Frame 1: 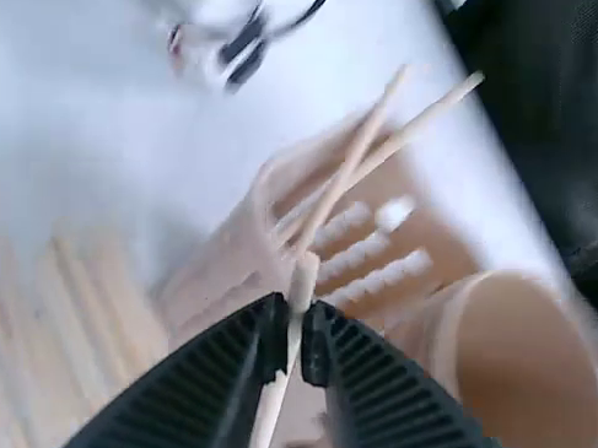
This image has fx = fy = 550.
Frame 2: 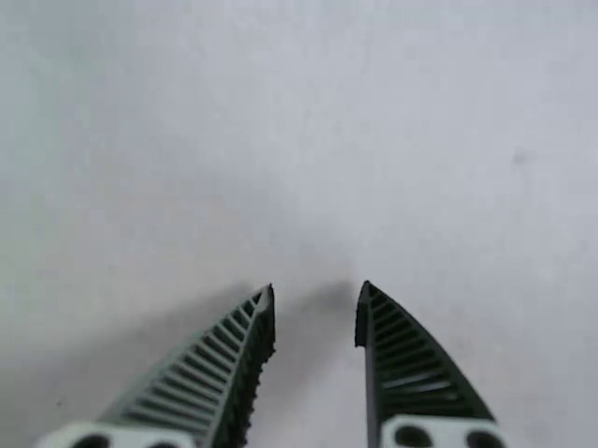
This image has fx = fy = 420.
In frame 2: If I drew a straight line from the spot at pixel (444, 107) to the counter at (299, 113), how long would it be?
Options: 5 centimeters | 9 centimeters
5 centimeters
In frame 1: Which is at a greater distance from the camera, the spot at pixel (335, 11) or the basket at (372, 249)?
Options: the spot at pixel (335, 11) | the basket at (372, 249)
the spot at pixel (335, 11)
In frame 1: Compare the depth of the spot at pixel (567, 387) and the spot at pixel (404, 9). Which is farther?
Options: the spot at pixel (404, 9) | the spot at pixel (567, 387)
the spot at pixel (404, 9)
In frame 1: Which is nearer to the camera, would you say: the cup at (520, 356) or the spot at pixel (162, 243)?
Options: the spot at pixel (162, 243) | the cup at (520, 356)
the cup at (520, 356)
